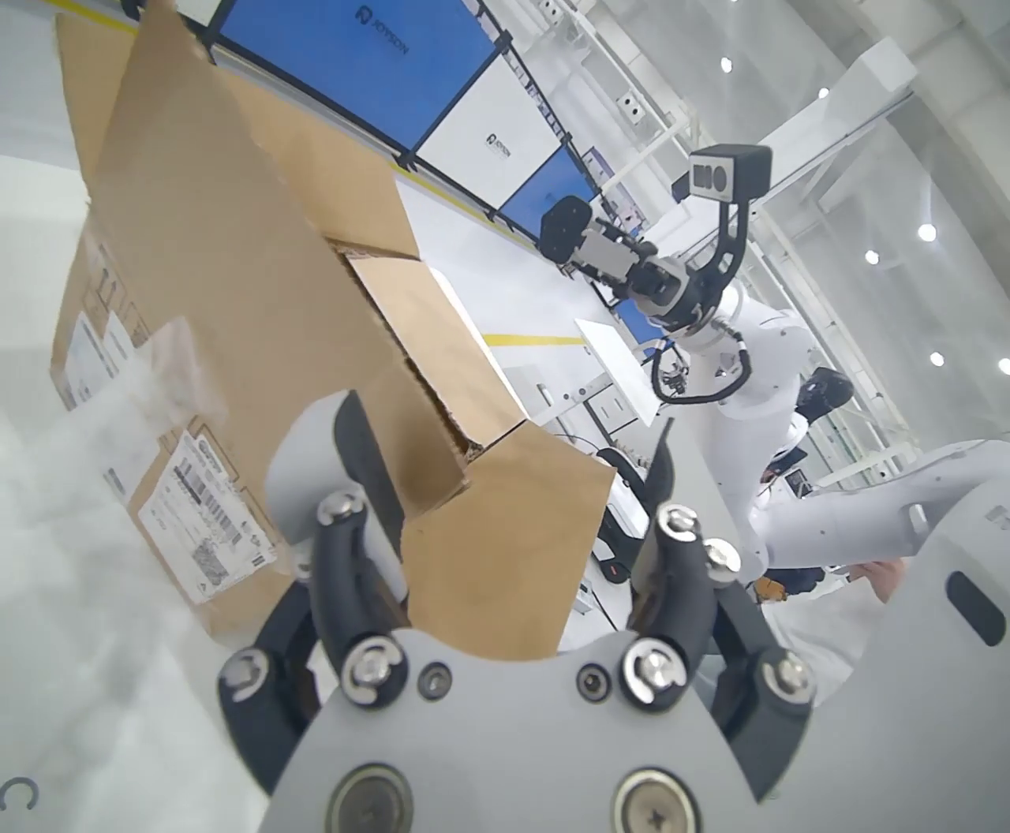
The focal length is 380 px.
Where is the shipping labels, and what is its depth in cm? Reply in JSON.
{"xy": [201, 504], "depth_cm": 20.3}
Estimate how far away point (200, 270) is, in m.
0.15
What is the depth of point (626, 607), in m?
2.01
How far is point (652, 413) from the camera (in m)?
1.84
